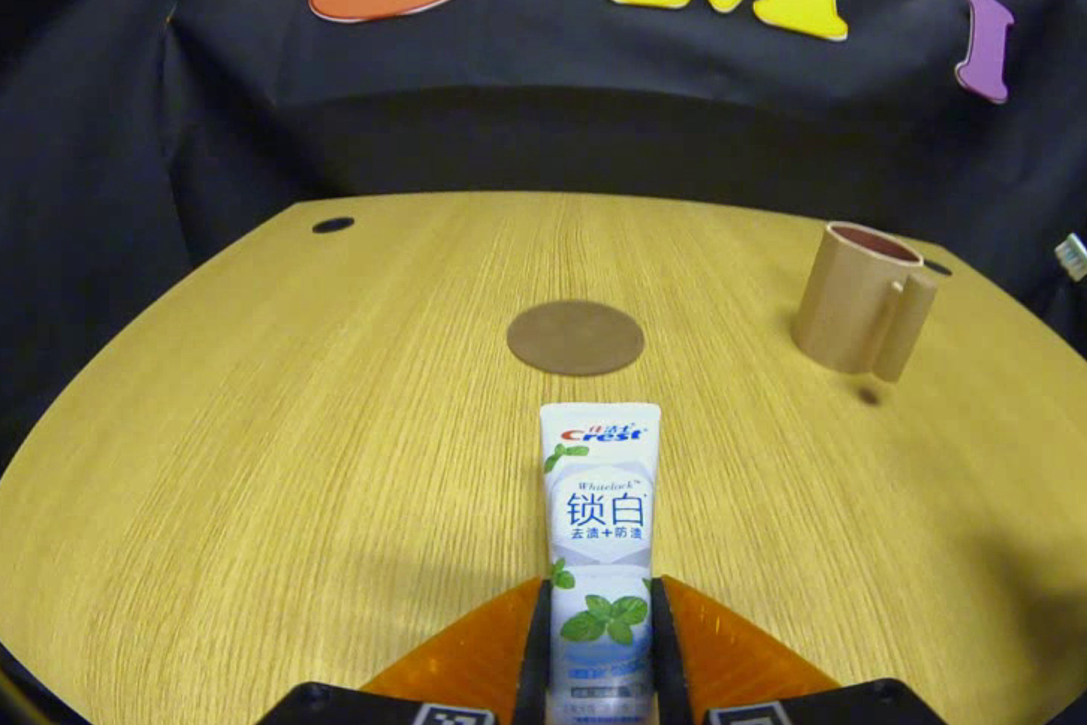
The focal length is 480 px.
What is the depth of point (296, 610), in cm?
14.7
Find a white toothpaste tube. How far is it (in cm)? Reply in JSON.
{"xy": [601, 434], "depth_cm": 15.0}
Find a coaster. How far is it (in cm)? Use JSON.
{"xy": [568, 337], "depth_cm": 31.9}
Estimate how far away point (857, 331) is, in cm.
28.2
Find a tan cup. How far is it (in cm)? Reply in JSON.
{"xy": [867, 289], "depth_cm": 26.3}
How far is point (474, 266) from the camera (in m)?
0.40
